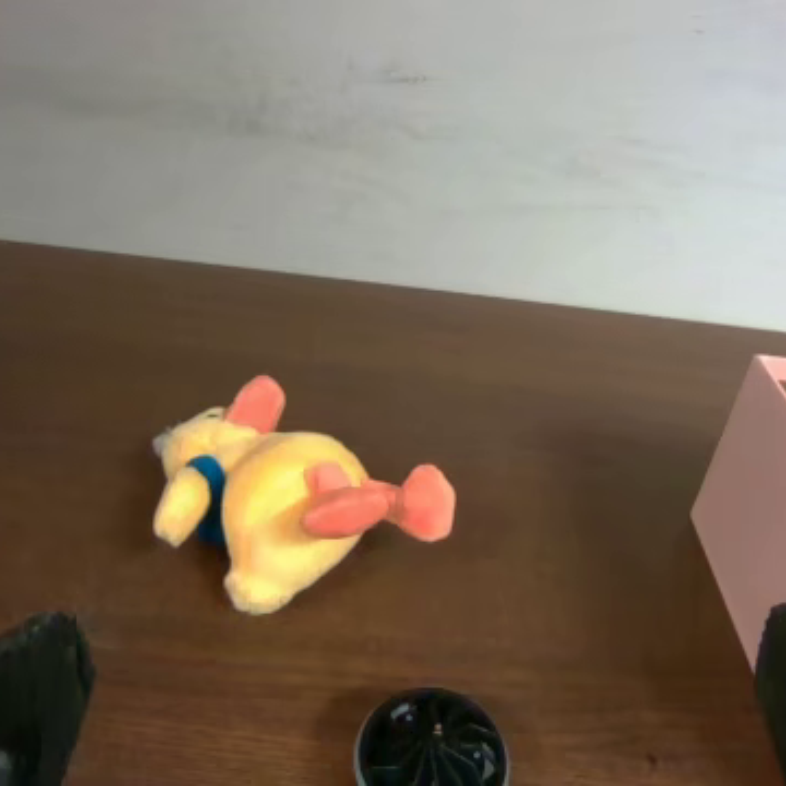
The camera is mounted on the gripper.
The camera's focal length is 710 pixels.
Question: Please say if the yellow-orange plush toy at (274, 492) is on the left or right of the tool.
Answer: left

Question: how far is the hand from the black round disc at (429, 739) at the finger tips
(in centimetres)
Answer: 16.8

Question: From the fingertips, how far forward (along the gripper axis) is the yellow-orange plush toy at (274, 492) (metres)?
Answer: 0.176

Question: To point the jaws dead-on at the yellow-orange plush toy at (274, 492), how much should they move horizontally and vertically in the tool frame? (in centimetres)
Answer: 6.1 to the left, 9.4 down

